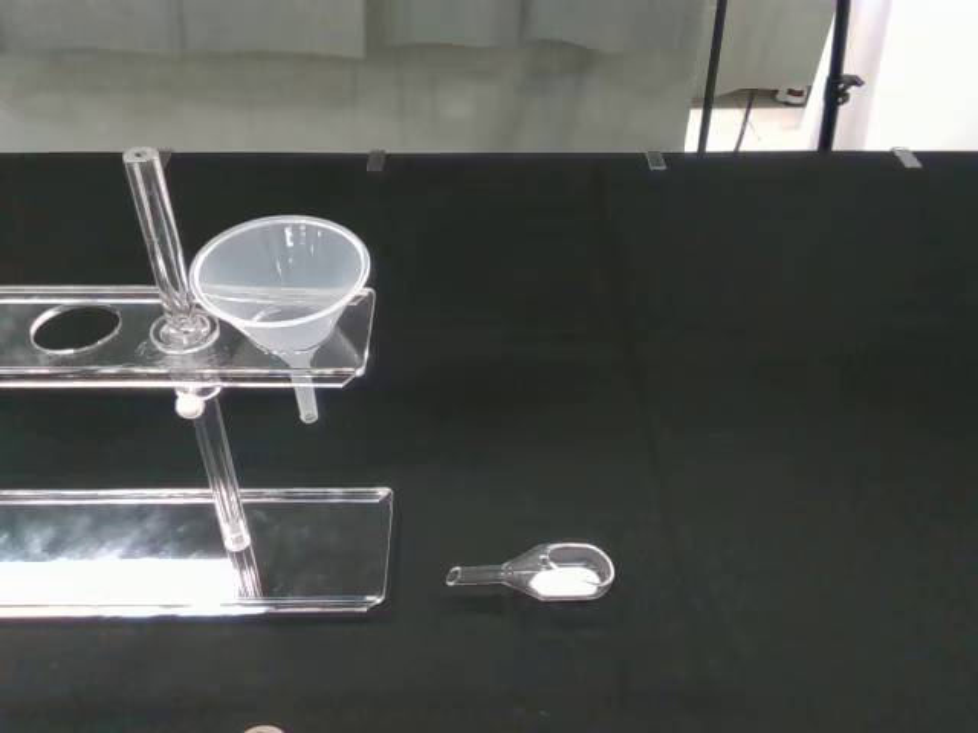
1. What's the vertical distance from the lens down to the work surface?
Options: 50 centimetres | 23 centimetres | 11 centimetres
50 centimetres
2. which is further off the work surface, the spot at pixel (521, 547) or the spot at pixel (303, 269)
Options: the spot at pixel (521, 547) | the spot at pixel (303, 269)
the spot at pixel (303, 269)
